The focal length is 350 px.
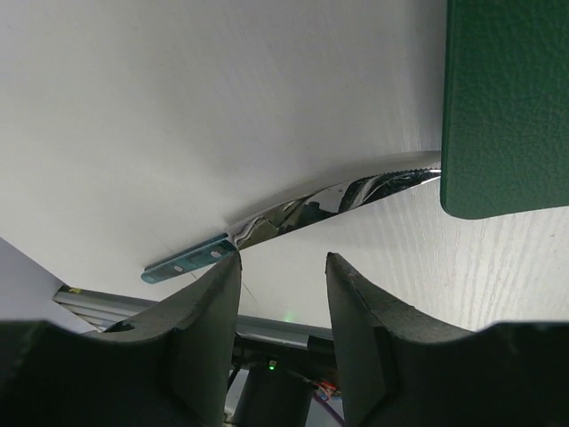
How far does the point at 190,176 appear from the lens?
0.538 ft

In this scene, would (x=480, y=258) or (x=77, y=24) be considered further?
(x=480, y=258)

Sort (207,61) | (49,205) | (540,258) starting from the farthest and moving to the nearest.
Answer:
(49,205) → (540,258) → (207,61)

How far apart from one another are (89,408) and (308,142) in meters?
0.104

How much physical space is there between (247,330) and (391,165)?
0.225 metres

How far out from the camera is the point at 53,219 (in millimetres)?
255

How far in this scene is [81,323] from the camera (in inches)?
18.79

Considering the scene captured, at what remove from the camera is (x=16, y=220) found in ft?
0.915

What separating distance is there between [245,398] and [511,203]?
269 mm

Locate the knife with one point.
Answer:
[307,213]

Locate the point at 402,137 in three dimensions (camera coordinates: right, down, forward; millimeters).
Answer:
(38, -27, 113)

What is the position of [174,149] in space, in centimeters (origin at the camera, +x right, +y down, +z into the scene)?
(-4.9, -3.1, 15.4)

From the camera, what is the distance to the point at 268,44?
0.103 m

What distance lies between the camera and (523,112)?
0.086m

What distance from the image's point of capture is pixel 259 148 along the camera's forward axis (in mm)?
137

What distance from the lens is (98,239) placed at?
10.19 inches

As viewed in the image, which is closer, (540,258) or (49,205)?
(540,258)

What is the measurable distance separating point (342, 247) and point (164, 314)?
106mm
